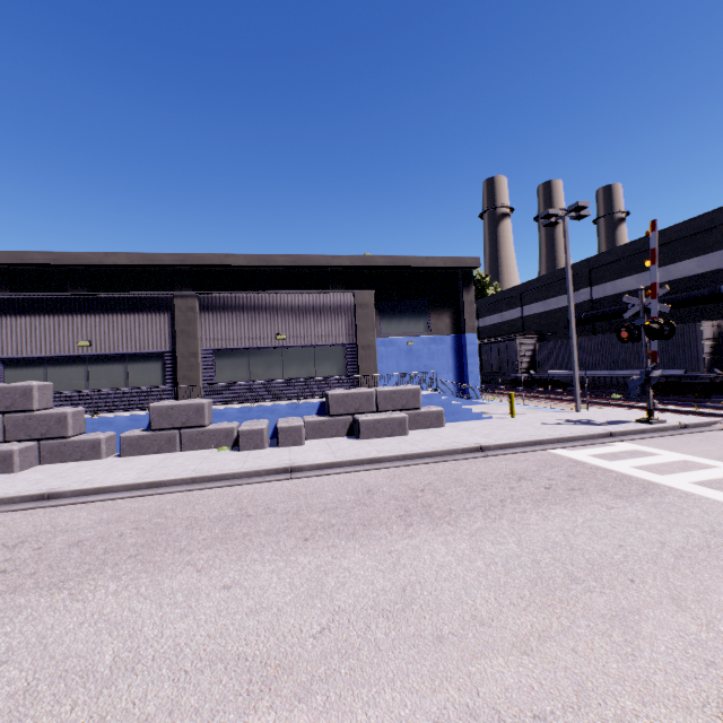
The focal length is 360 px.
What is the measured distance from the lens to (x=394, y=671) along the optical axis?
346 cm

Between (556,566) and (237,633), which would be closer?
(237,633)

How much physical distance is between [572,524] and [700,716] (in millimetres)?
3583

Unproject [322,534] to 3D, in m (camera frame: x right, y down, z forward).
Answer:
(-0.70, 3.10, 6.46)

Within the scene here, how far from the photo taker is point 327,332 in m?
17.3

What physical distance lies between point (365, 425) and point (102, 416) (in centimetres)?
1022

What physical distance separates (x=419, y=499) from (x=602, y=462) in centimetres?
572

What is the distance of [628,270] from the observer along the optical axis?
26969 millimetres

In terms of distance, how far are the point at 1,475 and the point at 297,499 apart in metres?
10.1

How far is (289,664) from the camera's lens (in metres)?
3.62

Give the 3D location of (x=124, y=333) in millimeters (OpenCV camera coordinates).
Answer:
(-10127, -1184, 15469)

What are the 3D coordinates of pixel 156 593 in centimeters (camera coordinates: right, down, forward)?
(-281, 318, 495)

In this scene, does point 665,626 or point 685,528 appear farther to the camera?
point 685,528

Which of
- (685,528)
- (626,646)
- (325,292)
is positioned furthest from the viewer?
(325,292)

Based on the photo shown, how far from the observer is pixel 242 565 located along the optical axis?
557 cm

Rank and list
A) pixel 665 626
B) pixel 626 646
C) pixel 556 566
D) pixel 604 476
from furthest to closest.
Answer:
pixel 604 476, pixel 556 566, pixel 665 626, pixel 626 646

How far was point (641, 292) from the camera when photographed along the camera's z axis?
13.9m

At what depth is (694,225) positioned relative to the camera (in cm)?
2234

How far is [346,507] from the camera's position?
25.2 feet

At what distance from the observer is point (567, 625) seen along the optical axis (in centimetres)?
394

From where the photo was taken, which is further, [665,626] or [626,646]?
[665,626]

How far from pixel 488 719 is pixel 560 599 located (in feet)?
6.49

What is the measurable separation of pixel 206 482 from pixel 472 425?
421 inches
